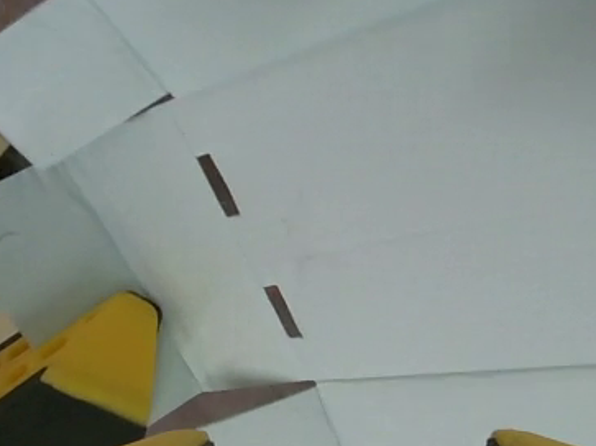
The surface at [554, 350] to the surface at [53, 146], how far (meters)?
about 0.154 m
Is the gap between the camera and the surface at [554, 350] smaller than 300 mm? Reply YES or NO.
YES
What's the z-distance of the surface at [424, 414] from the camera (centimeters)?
about 20.5 cm
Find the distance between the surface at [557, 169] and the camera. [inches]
about 5.8 in
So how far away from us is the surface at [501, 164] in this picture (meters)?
about 0.155 m
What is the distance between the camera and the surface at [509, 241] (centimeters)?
about 16.2 cm
